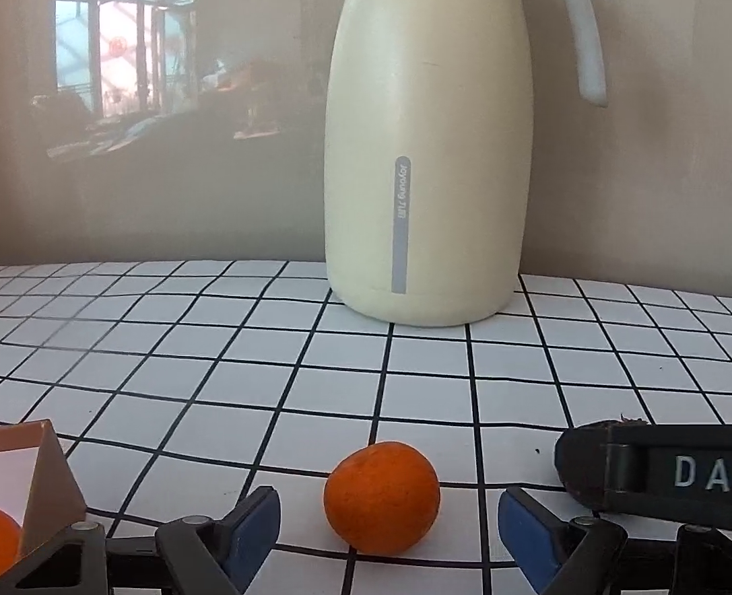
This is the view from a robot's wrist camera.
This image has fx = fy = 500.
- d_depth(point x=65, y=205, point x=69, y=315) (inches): 4.9
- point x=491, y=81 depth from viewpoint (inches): 10.3
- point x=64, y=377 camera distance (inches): 10.4
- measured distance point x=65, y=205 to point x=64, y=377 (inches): 11.4
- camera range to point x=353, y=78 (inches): 10.8
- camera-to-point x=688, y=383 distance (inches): 10.1
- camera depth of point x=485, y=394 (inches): 9.9
